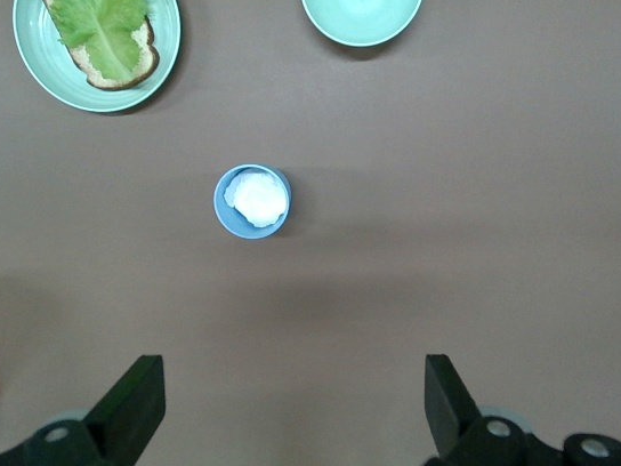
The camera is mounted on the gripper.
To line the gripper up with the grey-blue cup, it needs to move 98 millimetres left.
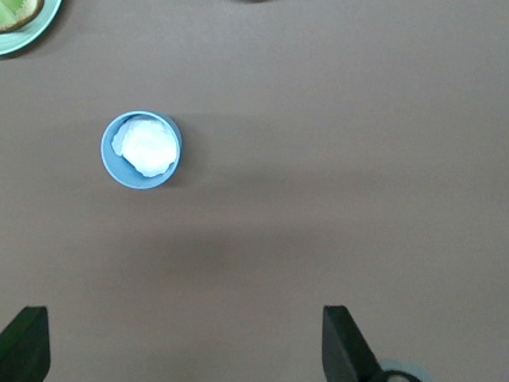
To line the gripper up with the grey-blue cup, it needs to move 96 millimetres left.
